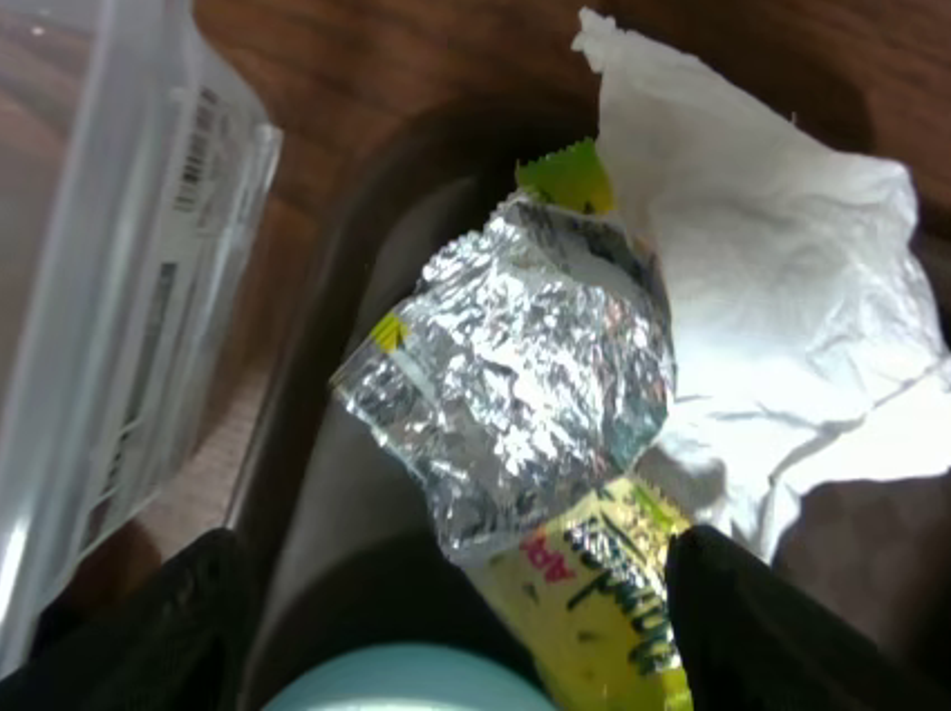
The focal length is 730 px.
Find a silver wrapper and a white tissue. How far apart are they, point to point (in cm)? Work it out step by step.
Silver wrapper: pixel (504, 383), depth: about 17.0 cm
White tissue: pixel (829, 396), depth: about 17.0 cm
Difference across the image: about 7.7 cm
Depth difference = 17.0 - 17.0 = 0.0 cm
Straight-line distance = sqrt(difference across the image^2 + depth difference^2) = sqrt(7.7^2 + 0.0^2) = 7.7 cm
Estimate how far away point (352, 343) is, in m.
0.188
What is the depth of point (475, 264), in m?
0.168
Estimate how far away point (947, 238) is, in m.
0.186
